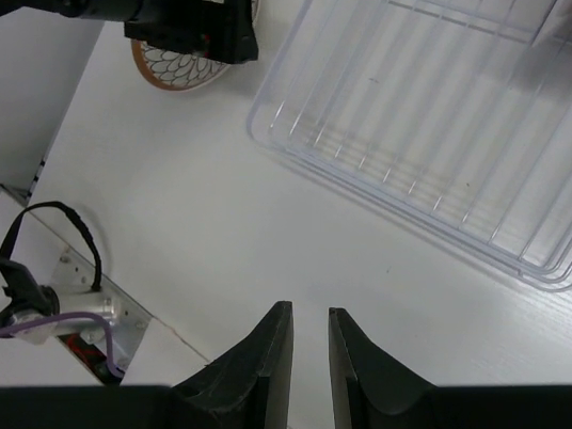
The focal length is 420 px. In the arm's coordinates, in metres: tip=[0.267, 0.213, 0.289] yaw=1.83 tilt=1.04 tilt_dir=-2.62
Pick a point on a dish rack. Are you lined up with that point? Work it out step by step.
Dish rack: pixel (422, 101)
Where the gripper would land, going straight down: (431, 310)
Gap right in the picture ≈ 0.002 m
Gap up in the picture ≈ 0.217 m
Picture right, in the arm's axes = (cos(yaw), sin(yaw)) = (cos(1.83), sin(1.83)) = (-0.256, 0.967)
Picture up, in the arm's axes = (-sin(yaw), cos(yaw)) = (-0.967, -0.256)
Move = gap right × picture right + gap up × picture up = 0.002 × (-0.256, 0.967) + 0.217 × (-0.967, -0.256) = (-0.210, -0.054) m
Target = tip + move = (0.267, 0.213) + (-0.210, -0.054) = (0.057, 0.159) m
Length of the move = √((-0.210)² + (-0.054)²) = 0.217 m
Lined up (within 0.02 m)? 0.217 ≥ 0.02, so no
